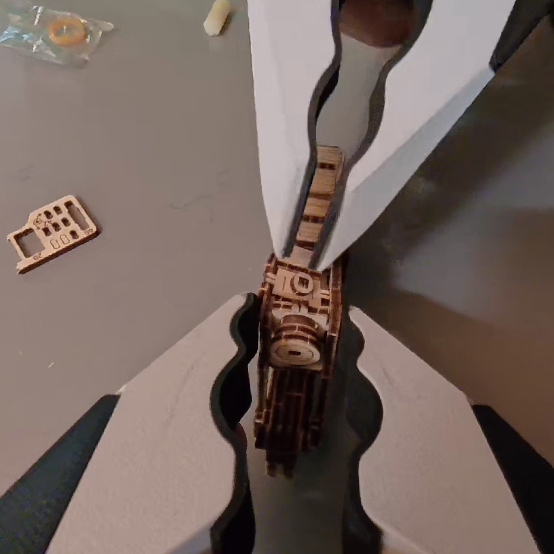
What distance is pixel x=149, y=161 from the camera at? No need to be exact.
about 10 in
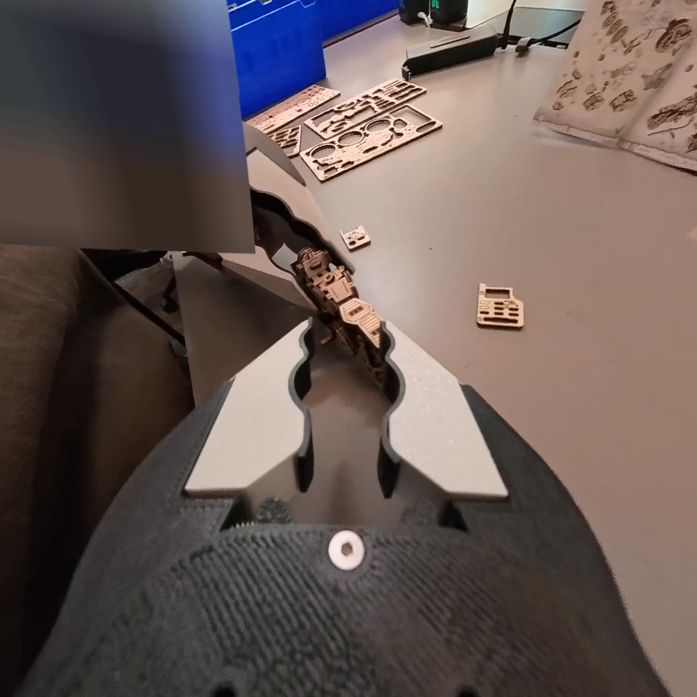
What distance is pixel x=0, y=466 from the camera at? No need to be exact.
about 5 in
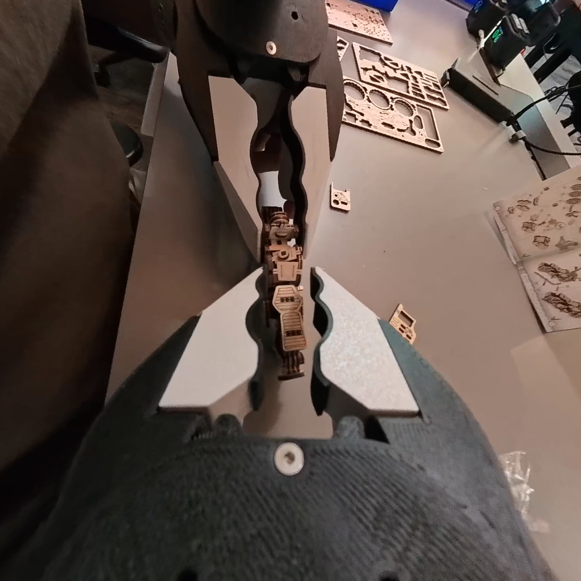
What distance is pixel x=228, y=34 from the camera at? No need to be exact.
about 5 in
